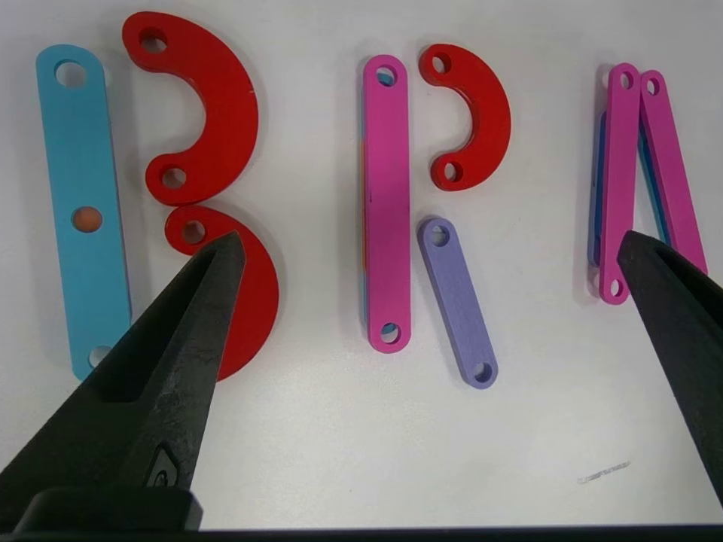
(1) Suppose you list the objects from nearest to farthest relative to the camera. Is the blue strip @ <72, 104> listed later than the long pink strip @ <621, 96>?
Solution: no
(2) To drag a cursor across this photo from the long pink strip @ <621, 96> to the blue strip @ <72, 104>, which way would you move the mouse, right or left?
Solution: left
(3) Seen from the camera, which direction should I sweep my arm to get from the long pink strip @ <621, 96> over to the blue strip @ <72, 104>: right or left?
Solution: left
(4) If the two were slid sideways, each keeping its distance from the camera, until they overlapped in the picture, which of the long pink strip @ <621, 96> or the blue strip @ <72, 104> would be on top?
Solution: the blue strip
